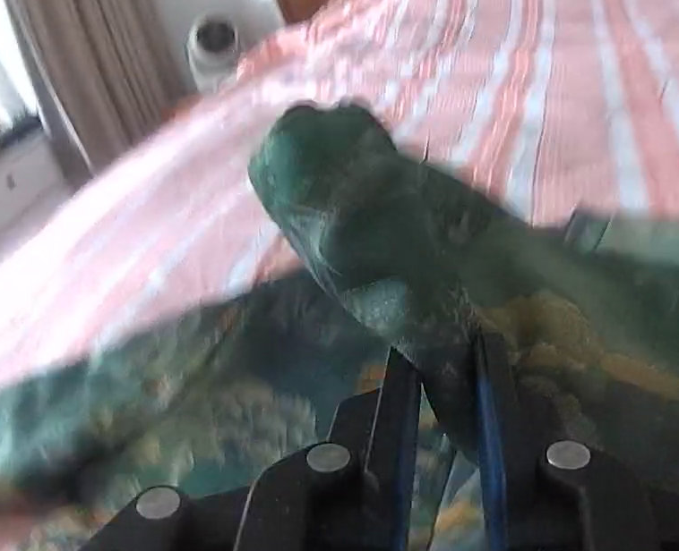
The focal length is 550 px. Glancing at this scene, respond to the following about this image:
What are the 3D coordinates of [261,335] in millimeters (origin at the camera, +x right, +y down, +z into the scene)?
(-56, 43, 387)

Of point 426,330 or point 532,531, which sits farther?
point 426,330

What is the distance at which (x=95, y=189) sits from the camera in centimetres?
112.9

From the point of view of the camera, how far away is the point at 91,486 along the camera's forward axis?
320 millimetres

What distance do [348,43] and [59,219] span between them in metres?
0.798

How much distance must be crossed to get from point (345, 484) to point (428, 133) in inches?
26.84

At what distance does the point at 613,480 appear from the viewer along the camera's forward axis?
6.7 centimetres

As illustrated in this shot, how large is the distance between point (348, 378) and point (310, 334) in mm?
48

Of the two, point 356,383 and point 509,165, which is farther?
point 509,165

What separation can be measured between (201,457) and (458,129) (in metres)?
0.538

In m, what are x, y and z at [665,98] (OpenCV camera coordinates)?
(0.404, -0.216, 0.577)

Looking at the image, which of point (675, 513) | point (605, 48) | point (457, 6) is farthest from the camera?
point (457, 6)

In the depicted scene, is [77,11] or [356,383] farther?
[77,11]

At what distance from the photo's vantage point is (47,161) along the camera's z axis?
1.951 m

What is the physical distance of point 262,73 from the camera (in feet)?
4.930

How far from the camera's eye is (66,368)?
18.48 inches

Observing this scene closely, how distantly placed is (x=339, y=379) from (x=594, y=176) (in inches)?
12.90

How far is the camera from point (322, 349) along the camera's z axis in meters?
0.374

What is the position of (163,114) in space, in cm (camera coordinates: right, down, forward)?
(-79.3, -67.3, 226.9)

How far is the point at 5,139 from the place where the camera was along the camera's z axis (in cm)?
186.8

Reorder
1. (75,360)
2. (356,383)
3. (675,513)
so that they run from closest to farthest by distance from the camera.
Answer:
(675,513), (356,383), (75,360)

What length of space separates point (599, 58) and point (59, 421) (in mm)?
861

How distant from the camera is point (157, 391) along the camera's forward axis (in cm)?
38.1
